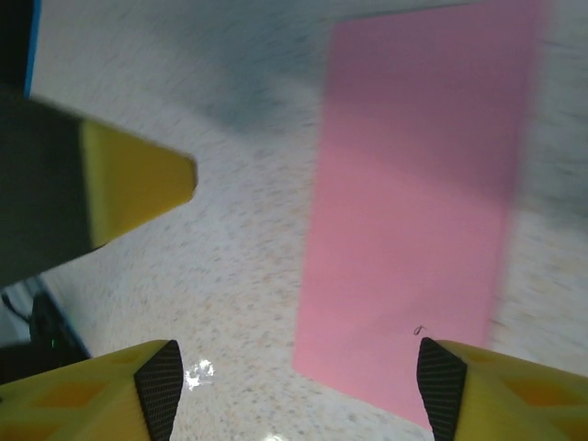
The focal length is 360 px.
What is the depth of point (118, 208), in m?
0.10
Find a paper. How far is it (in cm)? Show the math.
Position in the image: (418, 202)
Edges: (314, 193), (509, 217)
Size in pixels = sqrt((509 - 314)^2 + (217 - 193)^2) = 196 px
Real size ≈ 9.7 cm
Distance from the camera = focal length * real size / size in pixels = 360 * 9.7 / 196 = 17.8 cm
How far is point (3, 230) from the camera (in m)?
0.09
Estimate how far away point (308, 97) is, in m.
0.21
